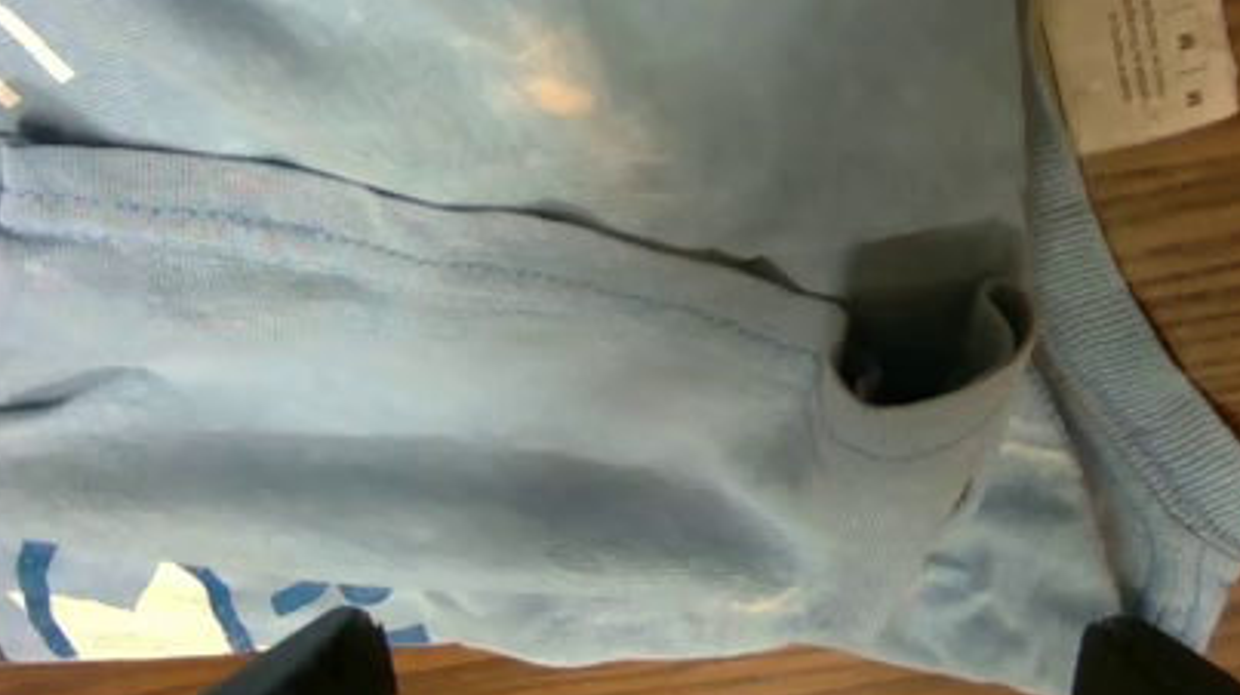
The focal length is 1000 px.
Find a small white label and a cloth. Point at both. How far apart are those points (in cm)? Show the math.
Small white label: pixel (1130, 16), depth ≈ 13.6 cm
Cloth: pixel (481, 262), depth ≈ 15.5 cm
Offset across the image ≈ 9.9 cm
Depth offset = 15.5 - 13.6 = 1.9 cm
Distance = sqrt(offset across the image^2 + depth offset^2) = sqrt(9.9^2 + 1.9^2) = 10.1 cm
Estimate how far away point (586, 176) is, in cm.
14.4
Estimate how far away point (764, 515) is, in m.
0.175
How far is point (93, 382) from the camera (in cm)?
17.9
